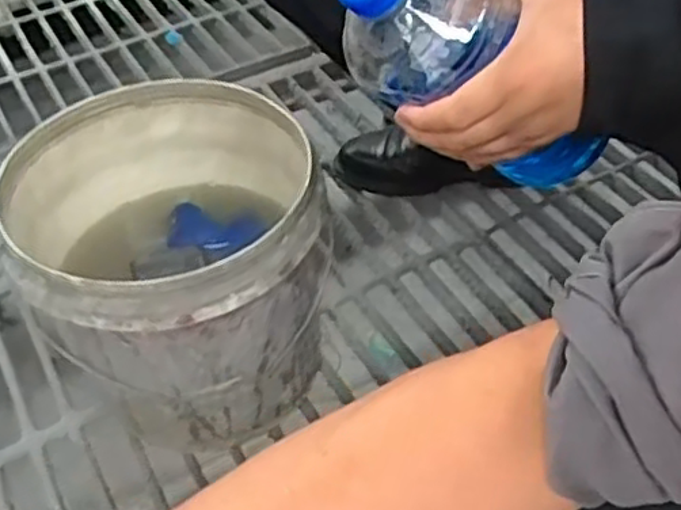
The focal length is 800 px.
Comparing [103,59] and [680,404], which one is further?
[103,59]

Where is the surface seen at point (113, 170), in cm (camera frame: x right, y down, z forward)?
(-22.3, -8.4, 81.6)

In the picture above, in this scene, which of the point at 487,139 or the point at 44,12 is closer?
the point at 487,139

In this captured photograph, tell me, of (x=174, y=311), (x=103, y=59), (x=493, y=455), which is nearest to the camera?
(x=493, y=455)

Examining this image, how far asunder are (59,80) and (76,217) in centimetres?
62.8

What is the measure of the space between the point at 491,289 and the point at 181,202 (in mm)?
376

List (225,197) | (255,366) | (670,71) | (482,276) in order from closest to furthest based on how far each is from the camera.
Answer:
(670,71) → (255,366) → (225,197) → (482,276)

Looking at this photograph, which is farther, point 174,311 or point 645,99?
point 174,311

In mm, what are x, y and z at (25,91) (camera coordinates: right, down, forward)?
(-497, -259, 1325)

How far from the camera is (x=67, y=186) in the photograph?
0.796 meters

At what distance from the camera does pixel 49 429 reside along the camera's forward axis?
844mm

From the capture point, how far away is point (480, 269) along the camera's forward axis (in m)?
0.973

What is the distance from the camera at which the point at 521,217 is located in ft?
3.361

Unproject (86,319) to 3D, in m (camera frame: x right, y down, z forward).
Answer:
(-0.192, 0.049, 0.630)

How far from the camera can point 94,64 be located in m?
1.370

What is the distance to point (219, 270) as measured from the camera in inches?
24.25

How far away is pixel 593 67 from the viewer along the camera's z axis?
1.483 ft

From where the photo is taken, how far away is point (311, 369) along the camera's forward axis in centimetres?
81.7

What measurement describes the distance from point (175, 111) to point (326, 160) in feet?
1.206

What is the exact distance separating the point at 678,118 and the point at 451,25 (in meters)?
0.149

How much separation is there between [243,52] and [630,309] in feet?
3.874

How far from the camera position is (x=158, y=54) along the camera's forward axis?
1.366 metres

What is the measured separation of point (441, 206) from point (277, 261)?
0.450 meters
